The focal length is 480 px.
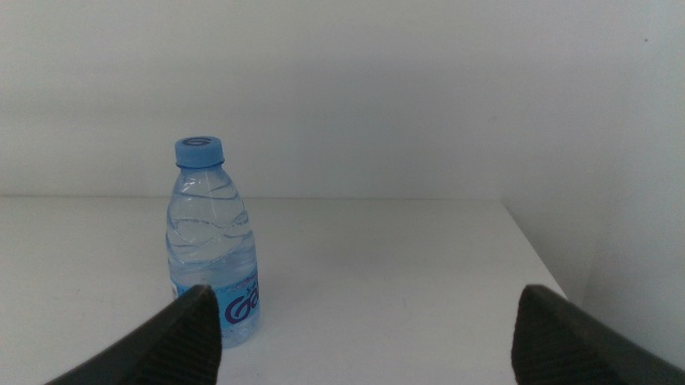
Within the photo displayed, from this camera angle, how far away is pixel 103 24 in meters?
0.56

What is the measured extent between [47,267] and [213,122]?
244 mm

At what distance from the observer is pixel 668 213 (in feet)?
1.68

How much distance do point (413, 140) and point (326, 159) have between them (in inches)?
4.47

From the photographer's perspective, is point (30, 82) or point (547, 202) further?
point (547, 202)

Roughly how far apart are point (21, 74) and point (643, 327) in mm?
785

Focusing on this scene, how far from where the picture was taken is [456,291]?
1.496 ft

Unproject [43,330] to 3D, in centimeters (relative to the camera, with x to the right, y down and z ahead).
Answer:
(-24.0, 11.2, 39.9)

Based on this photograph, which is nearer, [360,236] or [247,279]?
[247,279]

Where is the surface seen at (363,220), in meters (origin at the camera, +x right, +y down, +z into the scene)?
(0.034, 0.031, 0.594)

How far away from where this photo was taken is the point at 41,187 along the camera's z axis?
64.4 cm

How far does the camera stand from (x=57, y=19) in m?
0.56

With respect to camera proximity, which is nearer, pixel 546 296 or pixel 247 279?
pixel 546 296

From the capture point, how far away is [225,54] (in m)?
0.57

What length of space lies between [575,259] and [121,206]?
621 millimetres

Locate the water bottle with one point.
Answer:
(214, 251)

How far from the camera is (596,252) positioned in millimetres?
671

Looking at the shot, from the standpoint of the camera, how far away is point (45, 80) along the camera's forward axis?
1.922ft
